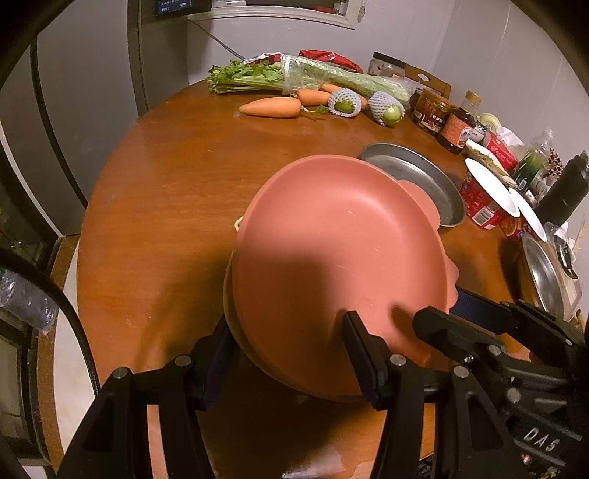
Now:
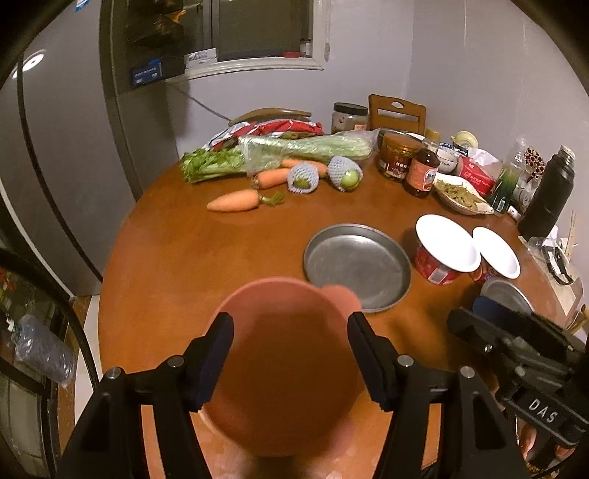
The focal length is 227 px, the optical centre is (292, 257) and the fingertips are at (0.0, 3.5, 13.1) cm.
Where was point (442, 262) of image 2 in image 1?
[494, 199]
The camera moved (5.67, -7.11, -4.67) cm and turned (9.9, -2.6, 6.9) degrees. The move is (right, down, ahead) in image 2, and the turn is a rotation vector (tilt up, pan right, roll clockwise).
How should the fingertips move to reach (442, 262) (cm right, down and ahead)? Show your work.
In image 1: (494, 199)
Lens distortion: too large to triangulate
Estimated depth ≈ 22.6 cm
Right of the camera ≈ 17.8 cm
Down from the camera ≈ 0.6 cm
From the fingertips = (right, down, depth) - fingertips = (17.8, 0.6, 22.6) - (0.0, 3.5, 13.1) = (17.8, -2.9, 9.5) cm
Between the fingers? no
